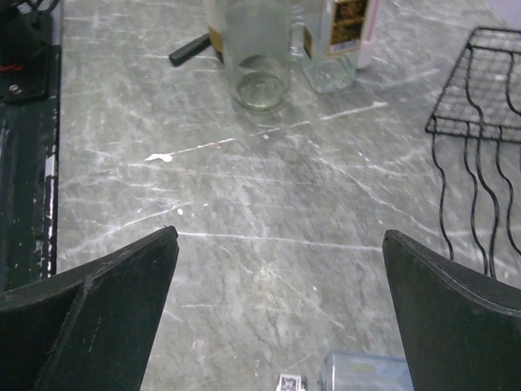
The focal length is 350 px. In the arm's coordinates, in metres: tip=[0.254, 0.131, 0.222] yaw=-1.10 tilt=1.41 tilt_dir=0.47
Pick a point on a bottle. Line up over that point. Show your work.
Bottle: pixel (334, 16)
Spot straight below the gripper: (280, 330)
Error right in the image ≈ 0.055 m
Error up in the image ≈ 0.313 m
Image right, in the arm's axes = (cos(yaw), sin(yaw)) = (cos(-1.10), sin(-1.10)) = (0.454, -0.891)
Image up, in the arm's axes = (-sin(yaw), cos(yaw)) = (0.891, 0.454)
Move = error right · image right + error up · image up = 0.055 · (0.454, -0.891) + 0.313 · (0.891, 0.454) = (0.304, 0.093) m
New position = tip + move = (0.254, 0.131) + (0.304, 0.093) = (0.558, 0.224) m
Distance to move = √(0.304² + 0.093²) = 0.318 m
Already lined up (within 0.02 m)? 0.318 ≥ 0.02, so no
